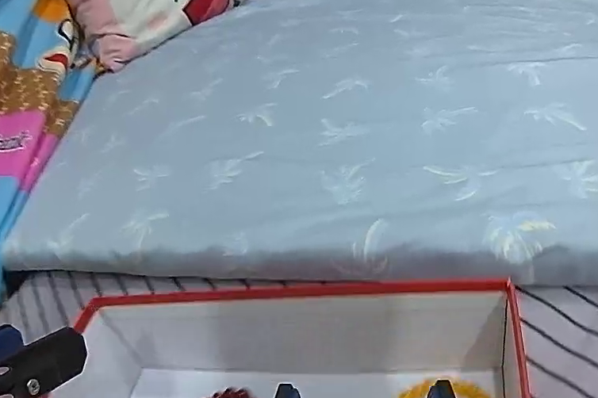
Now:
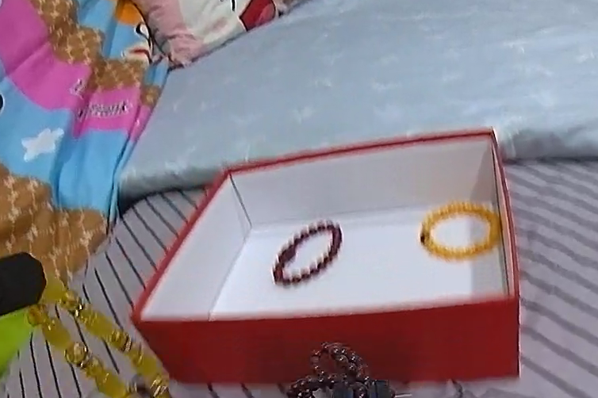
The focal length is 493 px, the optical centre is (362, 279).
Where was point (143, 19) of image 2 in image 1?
[69, 14]
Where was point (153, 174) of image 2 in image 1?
[35, 253]
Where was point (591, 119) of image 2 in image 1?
out of view
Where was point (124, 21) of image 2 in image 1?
[47, 17]
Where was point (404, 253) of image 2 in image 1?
out of view
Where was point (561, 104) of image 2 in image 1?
out of view
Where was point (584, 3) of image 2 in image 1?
out of view
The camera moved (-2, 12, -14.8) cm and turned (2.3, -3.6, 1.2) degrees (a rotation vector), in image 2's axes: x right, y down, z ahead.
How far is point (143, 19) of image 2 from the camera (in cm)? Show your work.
Match in image 1: (69, 14)
Lens distortion: too large to triangulate
Estimated depth: about 84.4 cm
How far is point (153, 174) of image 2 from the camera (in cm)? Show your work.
Match in image 1: (35, 253)
Lens distortion: too large to triangulate
Estimated depth: about 53.0 cm
